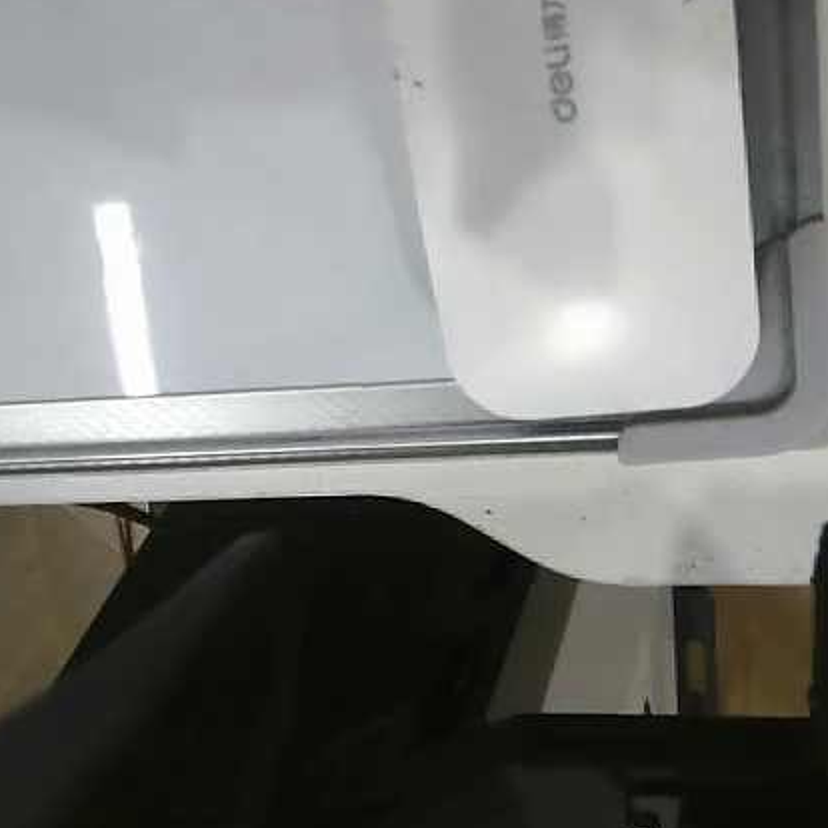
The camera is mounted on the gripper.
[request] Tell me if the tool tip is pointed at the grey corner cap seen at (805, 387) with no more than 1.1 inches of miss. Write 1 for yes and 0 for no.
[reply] 0
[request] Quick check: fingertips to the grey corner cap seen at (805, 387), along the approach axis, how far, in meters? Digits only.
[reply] 0.088
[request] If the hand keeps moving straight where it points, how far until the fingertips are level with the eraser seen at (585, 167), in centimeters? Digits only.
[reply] 7.9
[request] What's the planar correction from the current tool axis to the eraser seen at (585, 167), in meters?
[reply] right: 0.008; up: 0.036
